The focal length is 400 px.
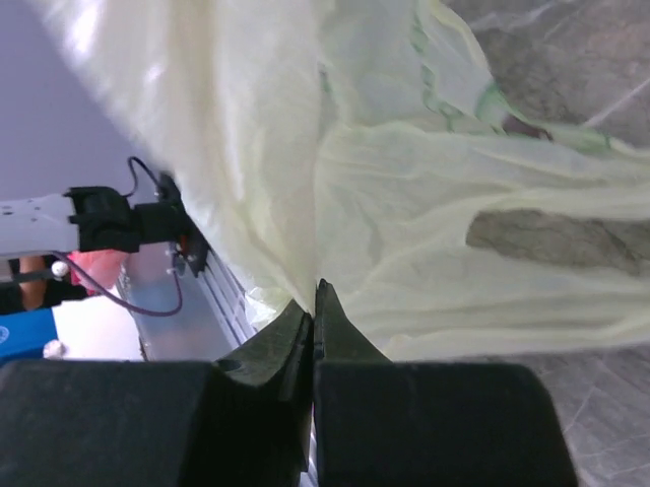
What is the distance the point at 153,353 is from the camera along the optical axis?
0.926 meters

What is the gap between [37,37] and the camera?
612 millimetres

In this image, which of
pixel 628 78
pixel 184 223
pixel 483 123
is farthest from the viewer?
pixel 184 223

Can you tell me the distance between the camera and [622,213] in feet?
0.555

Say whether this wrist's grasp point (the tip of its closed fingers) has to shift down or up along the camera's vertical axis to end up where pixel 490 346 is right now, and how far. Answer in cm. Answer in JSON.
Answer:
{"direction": "down", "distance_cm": 4.1}

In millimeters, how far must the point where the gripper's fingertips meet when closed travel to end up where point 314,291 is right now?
17

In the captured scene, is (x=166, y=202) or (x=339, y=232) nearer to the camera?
(x=339, y=232)

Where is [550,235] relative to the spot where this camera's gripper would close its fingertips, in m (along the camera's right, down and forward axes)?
(0.112, -0.021, 0.045)

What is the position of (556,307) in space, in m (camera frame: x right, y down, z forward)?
(0.110, 0.033, 0.196)

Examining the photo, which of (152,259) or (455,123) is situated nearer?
(455,123)

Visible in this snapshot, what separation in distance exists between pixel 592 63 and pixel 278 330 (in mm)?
176

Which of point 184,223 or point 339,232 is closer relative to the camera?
point 339,232

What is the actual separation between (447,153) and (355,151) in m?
0.071

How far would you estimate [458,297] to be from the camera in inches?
9.35

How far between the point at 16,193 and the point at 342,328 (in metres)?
0.900

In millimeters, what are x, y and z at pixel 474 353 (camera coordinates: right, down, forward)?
(84, 66, 234)

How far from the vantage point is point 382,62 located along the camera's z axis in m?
0.256

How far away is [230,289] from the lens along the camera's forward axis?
51.5cm

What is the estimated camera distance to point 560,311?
195 mm

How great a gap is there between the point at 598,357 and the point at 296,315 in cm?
15.8

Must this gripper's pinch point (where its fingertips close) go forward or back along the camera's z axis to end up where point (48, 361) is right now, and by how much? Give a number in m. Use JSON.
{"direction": "back", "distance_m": 0.115}

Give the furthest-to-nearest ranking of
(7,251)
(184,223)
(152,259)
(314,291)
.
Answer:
(152,259) → (184,223) → (7,251) → (314,291)

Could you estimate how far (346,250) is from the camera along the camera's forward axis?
0.291 m

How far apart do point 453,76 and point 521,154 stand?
6.1cm

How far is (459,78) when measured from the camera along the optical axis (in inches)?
8.64

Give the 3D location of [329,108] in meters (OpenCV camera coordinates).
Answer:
(-0.002, -0.097, 0.289)

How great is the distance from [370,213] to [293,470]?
0.212m
